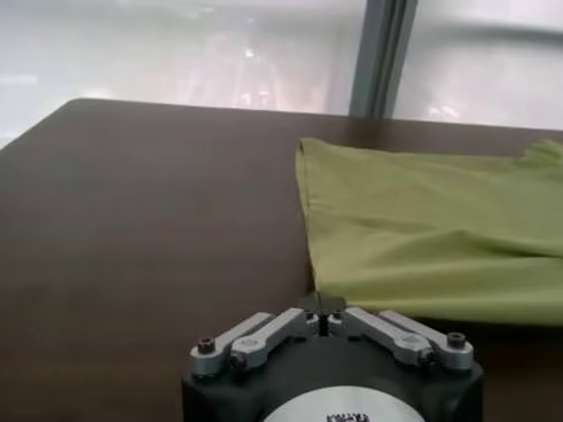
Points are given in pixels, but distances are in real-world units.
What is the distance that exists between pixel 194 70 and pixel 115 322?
2.010ft

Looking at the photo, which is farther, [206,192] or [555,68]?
[555,68]

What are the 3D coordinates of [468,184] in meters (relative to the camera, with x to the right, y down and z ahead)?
(0.235, -0.034, 0.459)

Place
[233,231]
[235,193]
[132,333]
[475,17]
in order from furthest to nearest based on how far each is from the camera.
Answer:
[475,17], [235,193], [233,231], [132,333]

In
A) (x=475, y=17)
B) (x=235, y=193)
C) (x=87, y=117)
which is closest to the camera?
(x=235, y=193)

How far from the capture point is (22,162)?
0.453 meters

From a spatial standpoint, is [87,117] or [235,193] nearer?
[235,193]

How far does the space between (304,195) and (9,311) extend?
0.274 metres

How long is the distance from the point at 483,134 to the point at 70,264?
60.5 centimetres

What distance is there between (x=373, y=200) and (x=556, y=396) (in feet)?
0.777

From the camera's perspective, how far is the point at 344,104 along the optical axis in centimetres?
83.2

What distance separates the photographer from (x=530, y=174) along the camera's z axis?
489mm

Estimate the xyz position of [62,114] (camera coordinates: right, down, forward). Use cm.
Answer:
(-31.9, -14.1, 57.0)

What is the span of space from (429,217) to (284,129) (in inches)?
10.56

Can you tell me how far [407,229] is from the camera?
36.7 centimetres

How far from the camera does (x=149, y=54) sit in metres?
0.748

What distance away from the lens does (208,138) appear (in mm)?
534

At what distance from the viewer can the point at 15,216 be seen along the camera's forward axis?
1.218ft

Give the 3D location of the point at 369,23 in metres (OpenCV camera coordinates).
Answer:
(0.177, -0.375, 0.743)

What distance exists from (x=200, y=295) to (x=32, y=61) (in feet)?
2.281

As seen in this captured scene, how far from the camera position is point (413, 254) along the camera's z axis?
1.055 ft

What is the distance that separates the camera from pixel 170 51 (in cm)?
74.6

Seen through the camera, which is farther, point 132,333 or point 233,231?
point 233,231
